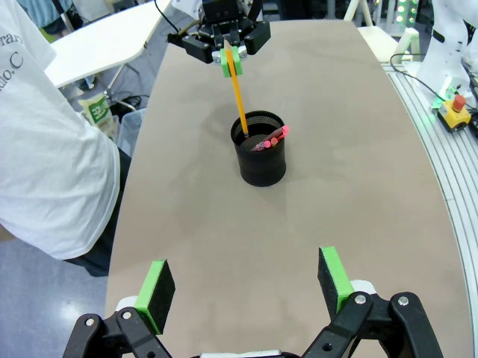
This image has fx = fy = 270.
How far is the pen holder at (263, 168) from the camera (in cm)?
44.9
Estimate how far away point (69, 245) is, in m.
0.538
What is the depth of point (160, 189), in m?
0.493
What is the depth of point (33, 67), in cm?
38.1
